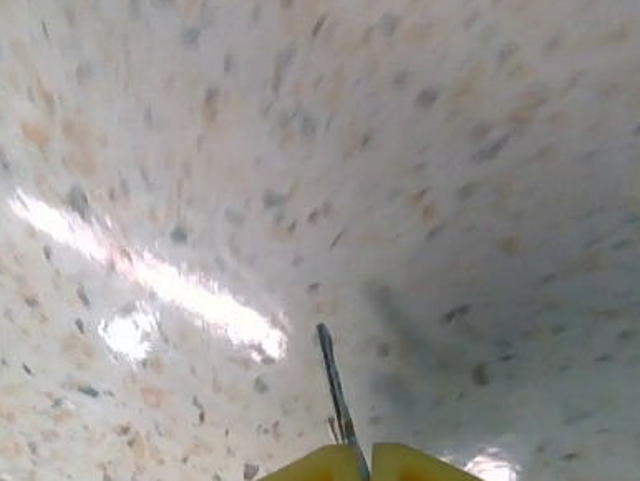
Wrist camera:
Input: I'd like the distance from the camera to the key at [332, 390].
a. 16.1 centimeters
b. 8.1 centimeters
c. 5.8 centimeters
d. 11.4 centimeters
Output: d
Input: From this vantage point, how far off is the surface at [126, 78]?
a. 3.0 centimeters
b. 5.7 centimeters
c. 10.9 centimeters
Output: c
Input: How far off is the surface at [531, 249] from whoever took this picture?
a. 38.6 centimeters
b. 74.4 centimeters
c. 10.4 centimeters
d. 20.0 centimeters
Output: c
Input: In this picture, how far from the camera is the speckled worktop at [572, 83]?
a. 16.1 centimeters
b. 9.8 centimeters
Output: b
Input: How far into the scene is the surface at [466, 58], counting from the camera?
a. 9.9 centimeters
b. 6.2 centimeters
c. 3.8 centimeters
d. 2.4 centimeters
Output: a
Input: Calculate the distance from the surface at [466, 58] to the key at [332, 390].
a. 11.5 centimeters
b. 6.0 centimeters
c. 3.1 centimeters
d. 22.1 centimeters
Output: b
